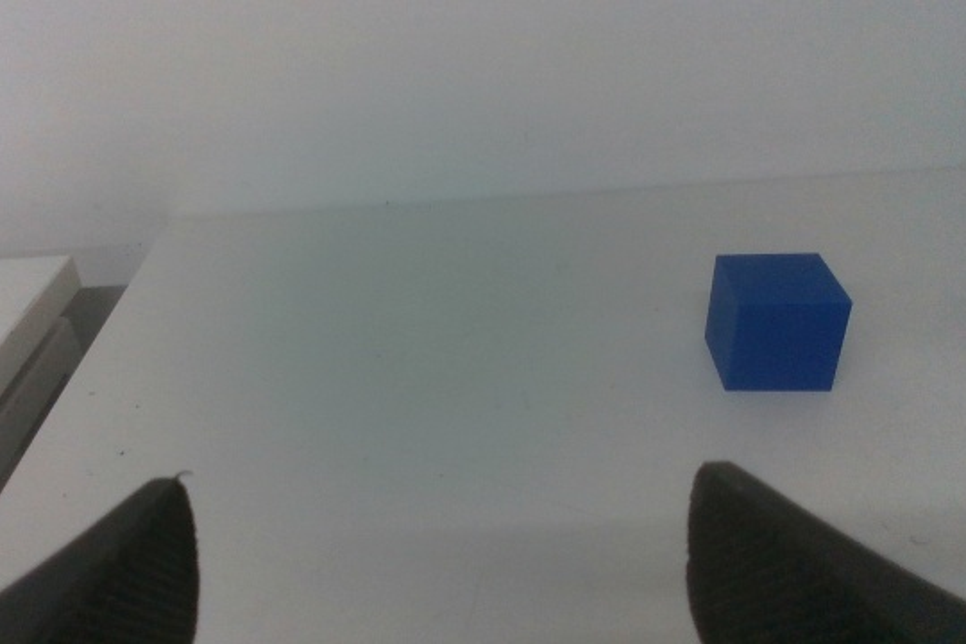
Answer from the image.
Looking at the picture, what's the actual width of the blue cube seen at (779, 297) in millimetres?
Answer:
~66 mm
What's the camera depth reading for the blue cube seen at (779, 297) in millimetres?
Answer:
~385 mm
